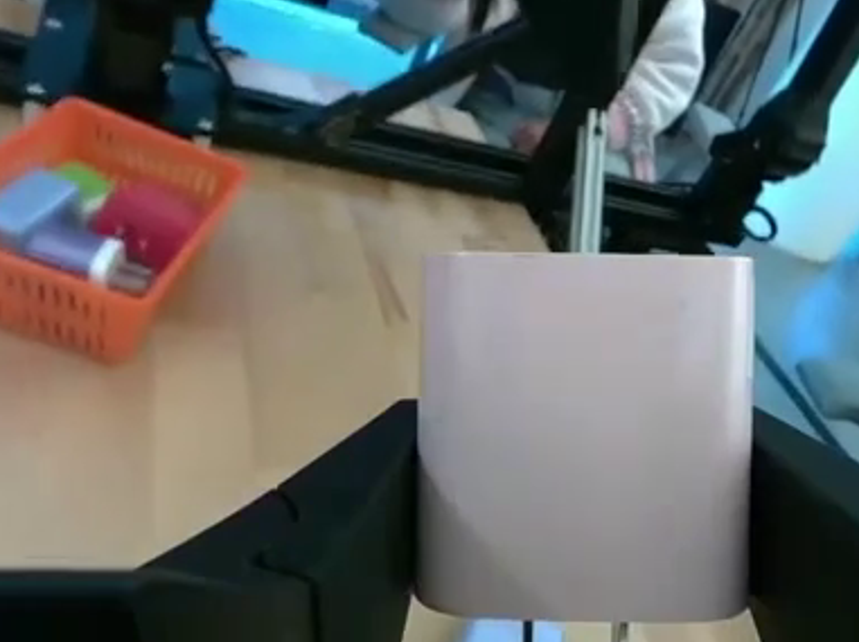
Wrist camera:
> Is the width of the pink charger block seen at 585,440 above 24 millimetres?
yes
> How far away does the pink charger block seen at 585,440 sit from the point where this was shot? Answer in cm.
approximately 8.8 centimetres
